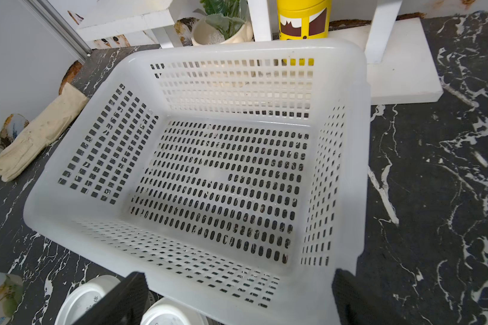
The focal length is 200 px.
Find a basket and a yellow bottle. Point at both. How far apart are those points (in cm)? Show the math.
Basket: pixel (202, 182), depth ≈ 30.2 cm
Yellow bottle: pixel (303, 3), depth ≈ 25.1 cm
Gap in the image plane ≈ 25.4 cm
Depth gap = 30.2 - 25.1 = 5.1 cm
Distance = √(gap in the image plane² + depth gap²) = √(25.4² + 5.1²) = 25.9 cm
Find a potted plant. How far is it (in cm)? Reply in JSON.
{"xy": [223, 26], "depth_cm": 29.7}
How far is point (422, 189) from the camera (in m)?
0.228
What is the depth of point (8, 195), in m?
0.420
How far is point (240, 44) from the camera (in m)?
0.258
